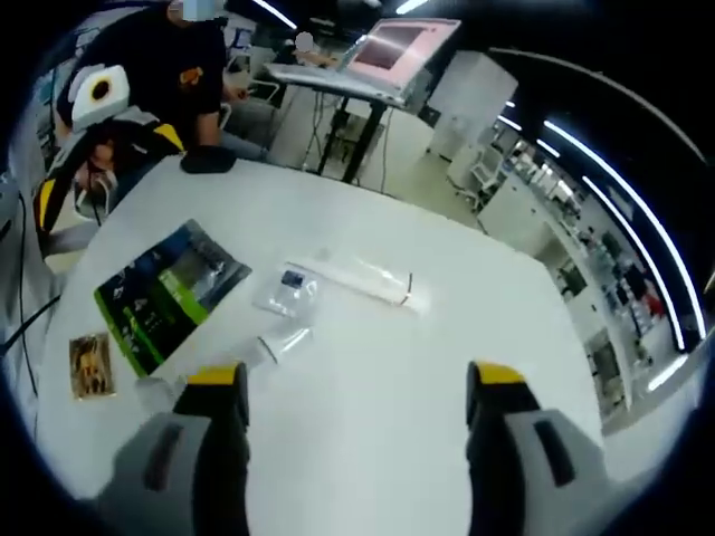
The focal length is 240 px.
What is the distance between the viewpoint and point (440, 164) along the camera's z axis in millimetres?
3889

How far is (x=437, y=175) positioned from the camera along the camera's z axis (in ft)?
10.814

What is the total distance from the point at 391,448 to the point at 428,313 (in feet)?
0.587

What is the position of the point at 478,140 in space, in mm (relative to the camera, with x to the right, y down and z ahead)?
(1988, -2049, 3042)

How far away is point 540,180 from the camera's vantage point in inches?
140.59

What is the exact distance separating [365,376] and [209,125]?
847 millimetres

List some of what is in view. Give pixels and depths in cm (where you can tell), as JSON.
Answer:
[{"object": "gold sachet", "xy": [89, 363]}, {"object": "table", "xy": [469, 302], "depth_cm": 34.9}, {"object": "clear packet", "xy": [288, 288]}, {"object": "stand", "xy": [385, 50]}, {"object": "clear bottle", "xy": [284, 340]}, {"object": "white tube", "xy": [369, 276], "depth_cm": 29.5}]

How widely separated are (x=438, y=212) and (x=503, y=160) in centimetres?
133.6

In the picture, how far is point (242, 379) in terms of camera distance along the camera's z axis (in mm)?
99

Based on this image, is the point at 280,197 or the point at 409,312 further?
the point at 280,197

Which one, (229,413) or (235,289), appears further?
(235,289)

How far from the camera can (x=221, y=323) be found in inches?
7.38

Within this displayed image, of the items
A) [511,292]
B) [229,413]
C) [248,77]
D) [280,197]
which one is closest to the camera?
[229,413]

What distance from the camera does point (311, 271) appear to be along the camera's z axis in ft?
0.873

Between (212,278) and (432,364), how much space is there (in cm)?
26.0

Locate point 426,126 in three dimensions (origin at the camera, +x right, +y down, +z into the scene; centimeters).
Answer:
(56.2, -112.3, 159.3)

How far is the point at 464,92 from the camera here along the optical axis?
3.042m

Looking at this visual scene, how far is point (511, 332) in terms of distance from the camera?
34.6cm
